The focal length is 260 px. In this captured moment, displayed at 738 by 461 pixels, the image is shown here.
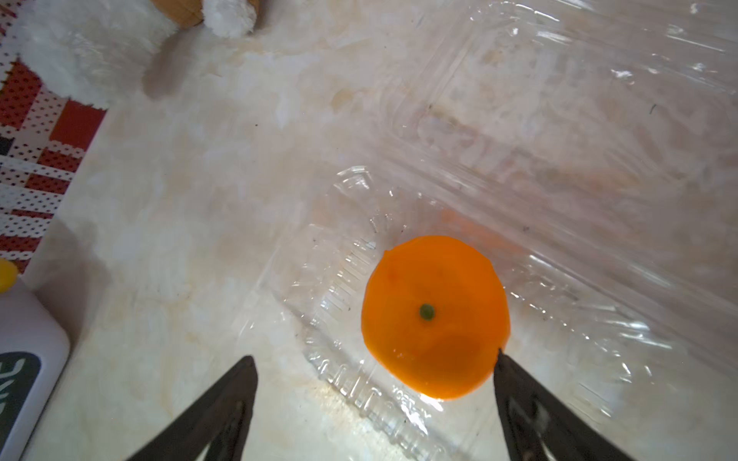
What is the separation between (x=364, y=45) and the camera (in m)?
0.209

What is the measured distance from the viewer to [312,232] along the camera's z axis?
19.9 centimetres

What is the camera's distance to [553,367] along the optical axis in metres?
0.149

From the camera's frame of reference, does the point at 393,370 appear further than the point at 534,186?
No

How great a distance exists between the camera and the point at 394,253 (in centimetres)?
13.4

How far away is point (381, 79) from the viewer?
0.662 feet

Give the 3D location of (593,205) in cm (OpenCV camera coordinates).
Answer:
(13.3, -1.2, 15.5)

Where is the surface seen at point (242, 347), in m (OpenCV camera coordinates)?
(-0.100, 0.088, 0.201)

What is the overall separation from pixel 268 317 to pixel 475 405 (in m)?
0.153

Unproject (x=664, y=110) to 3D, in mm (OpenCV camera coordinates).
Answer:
(173, -64, 152)

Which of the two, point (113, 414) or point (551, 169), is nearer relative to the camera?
point (551, 169)

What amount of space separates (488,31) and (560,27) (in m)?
0.045

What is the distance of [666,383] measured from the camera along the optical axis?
136 millimetres

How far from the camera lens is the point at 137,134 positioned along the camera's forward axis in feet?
0.864

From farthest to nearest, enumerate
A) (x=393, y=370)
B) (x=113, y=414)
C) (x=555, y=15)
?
(x=113, y=414)
(x=555, y=15)
(x=393, y=370)

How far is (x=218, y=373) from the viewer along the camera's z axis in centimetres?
20.4

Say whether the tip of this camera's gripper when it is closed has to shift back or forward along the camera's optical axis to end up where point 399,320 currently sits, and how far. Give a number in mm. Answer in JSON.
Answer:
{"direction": "forward", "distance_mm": 26}

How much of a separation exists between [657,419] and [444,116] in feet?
0.658

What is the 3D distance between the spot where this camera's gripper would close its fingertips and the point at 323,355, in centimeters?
10.2

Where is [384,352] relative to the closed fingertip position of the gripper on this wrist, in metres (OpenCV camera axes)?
(0.006, 0.005, 0.027)

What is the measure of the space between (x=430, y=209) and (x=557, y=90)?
10.8 cm

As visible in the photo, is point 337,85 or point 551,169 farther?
point 337,85

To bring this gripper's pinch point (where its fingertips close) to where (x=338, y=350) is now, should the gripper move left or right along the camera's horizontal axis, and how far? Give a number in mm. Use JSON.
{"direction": "left", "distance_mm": 24}

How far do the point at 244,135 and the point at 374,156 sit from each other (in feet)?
0.398

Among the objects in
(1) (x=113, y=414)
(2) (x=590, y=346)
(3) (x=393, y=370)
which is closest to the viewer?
(3) (x=393, y=370)

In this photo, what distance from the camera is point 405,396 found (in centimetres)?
16.7

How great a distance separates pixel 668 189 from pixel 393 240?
0.525 feet
